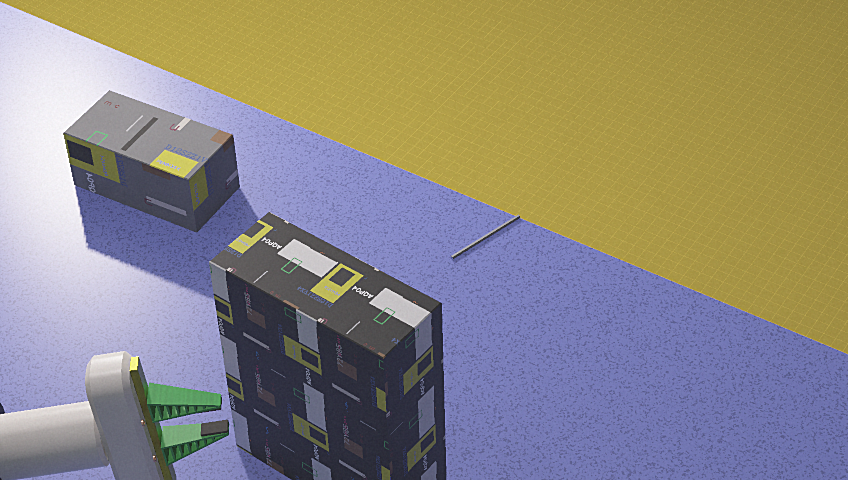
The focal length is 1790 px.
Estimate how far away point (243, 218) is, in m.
1.63
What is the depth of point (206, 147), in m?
1.60
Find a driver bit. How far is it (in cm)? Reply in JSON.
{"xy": [485, 237], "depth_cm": 159.8}
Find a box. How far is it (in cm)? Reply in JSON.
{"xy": [152, 160], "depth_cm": 159.0}
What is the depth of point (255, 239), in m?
1.31
